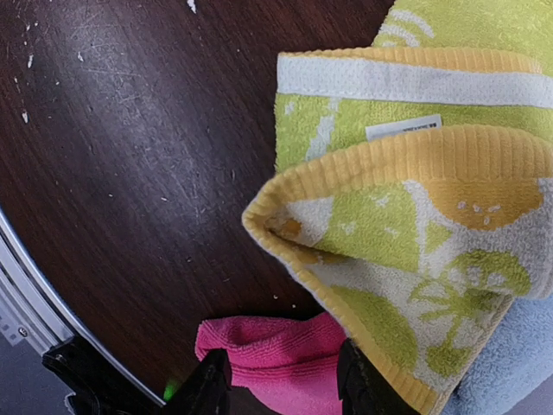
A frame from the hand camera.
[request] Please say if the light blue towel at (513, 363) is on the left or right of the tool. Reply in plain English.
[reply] Relative to the end effector, the light blue towel at (513, 363) falls on the right.
